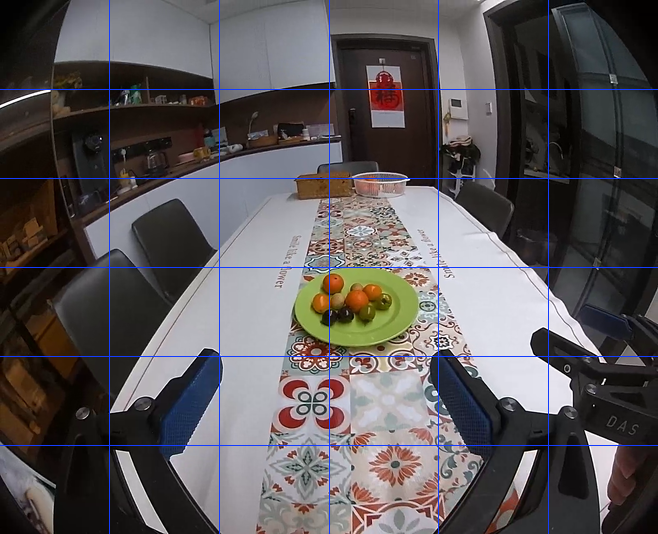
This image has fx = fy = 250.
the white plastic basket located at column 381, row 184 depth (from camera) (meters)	0.99
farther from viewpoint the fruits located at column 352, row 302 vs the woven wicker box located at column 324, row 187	woven wicker box
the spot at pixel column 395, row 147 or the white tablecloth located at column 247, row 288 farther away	spot at pixel column 395, row 147
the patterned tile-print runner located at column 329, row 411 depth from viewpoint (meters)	0.29
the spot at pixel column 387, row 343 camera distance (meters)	0.38
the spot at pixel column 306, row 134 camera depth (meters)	1.94
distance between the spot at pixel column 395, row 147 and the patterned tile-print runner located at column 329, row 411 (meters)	2.51
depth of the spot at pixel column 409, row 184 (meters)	2.39
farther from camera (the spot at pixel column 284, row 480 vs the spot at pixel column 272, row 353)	spot at pixel column 272, row 353
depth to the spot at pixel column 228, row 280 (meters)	0.58
